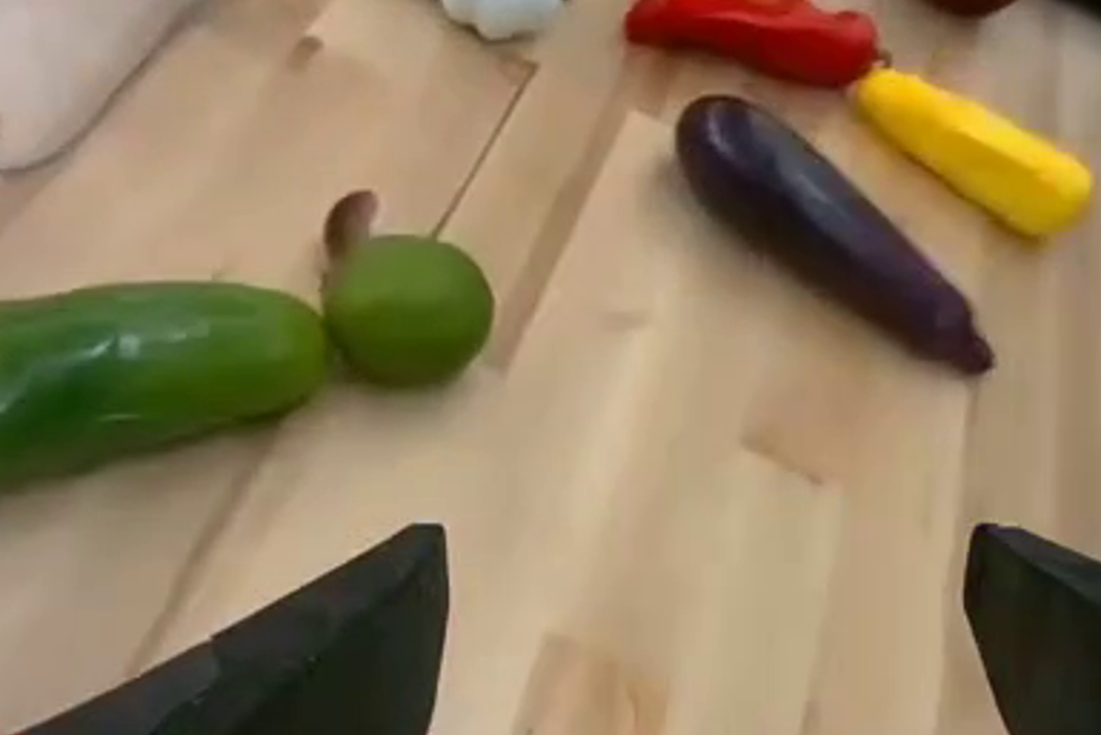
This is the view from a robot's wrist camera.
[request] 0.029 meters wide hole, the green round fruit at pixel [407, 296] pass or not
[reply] no
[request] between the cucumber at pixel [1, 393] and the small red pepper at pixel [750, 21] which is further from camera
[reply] the small red pepper
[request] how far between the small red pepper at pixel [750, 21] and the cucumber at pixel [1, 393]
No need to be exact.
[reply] 0.34 meters
